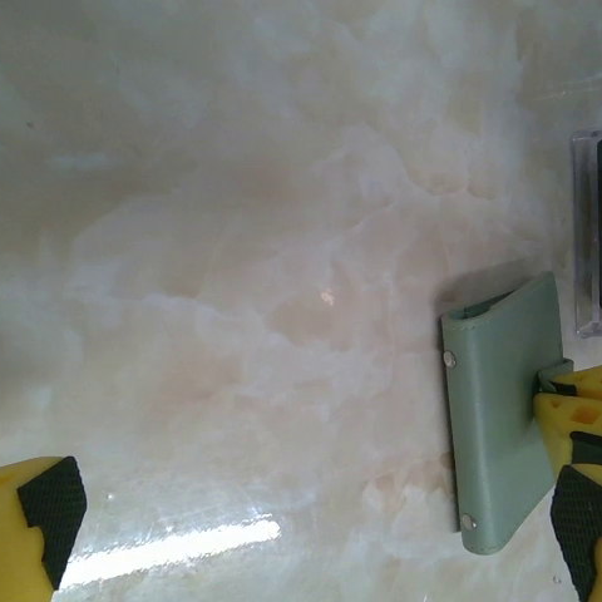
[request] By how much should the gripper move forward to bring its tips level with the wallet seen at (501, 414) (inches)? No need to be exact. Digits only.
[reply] 4
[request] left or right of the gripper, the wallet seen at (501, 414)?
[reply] right
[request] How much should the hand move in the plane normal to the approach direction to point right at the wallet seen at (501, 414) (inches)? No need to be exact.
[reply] 3 right; 2 down
